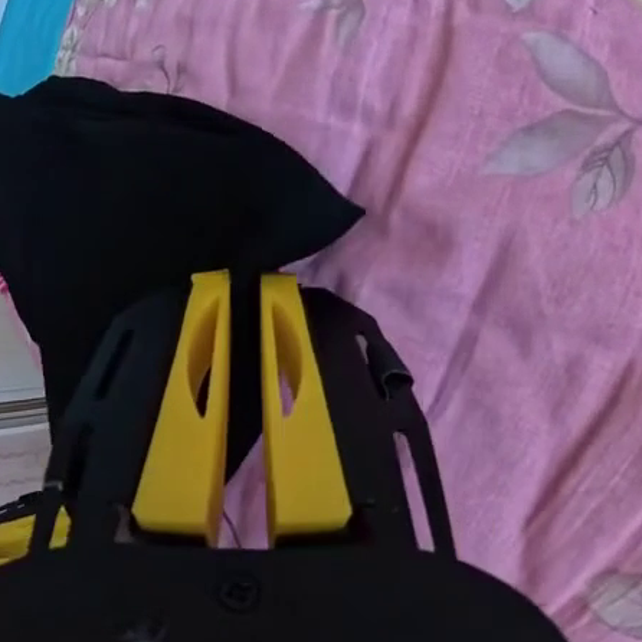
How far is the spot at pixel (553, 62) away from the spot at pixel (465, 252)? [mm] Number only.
91
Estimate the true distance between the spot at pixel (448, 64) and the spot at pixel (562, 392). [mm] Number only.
148
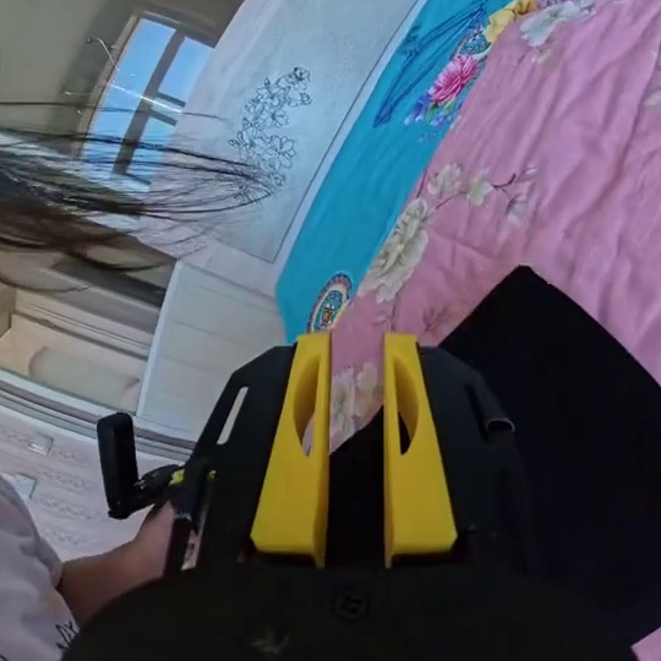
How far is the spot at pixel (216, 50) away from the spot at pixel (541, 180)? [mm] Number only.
1213
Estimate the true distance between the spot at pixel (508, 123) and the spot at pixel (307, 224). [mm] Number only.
876
